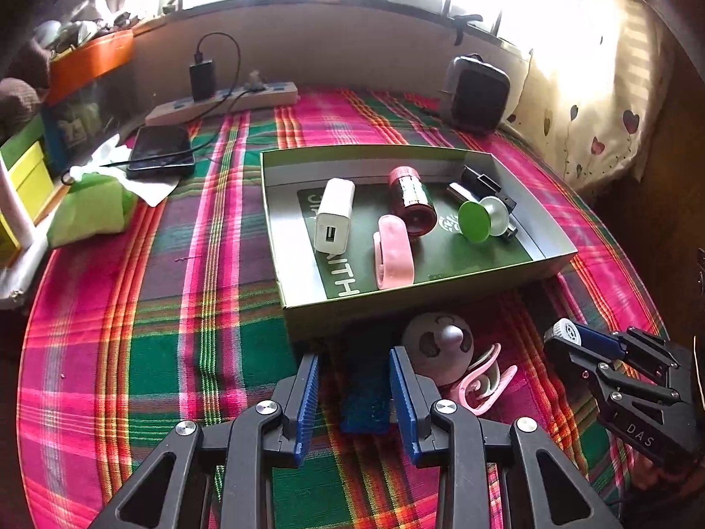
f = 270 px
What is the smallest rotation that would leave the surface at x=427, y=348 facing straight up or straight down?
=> approx. 23°
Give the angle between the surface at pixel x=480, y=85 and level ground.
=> approx. 83°
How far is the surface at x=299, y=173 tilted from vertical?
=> approx. 10°
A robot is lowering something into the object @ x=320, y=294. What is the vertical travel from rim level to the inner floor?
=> approx. 3 centimeters
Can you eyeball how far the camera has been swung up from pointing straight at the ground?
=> approx. 40°
